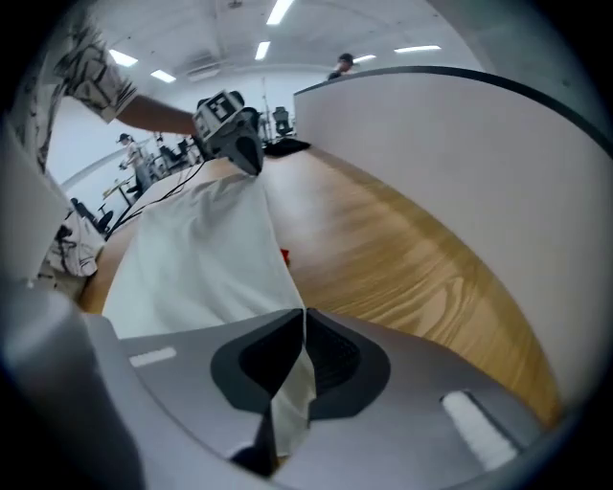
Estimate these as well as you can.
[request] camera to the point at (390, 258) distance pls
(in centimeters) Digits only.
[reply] 16.2
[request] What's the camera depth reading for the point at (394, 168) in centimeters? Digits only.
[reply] 26.6
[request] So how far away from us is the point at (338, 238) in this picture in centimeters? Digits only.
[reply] 18.9
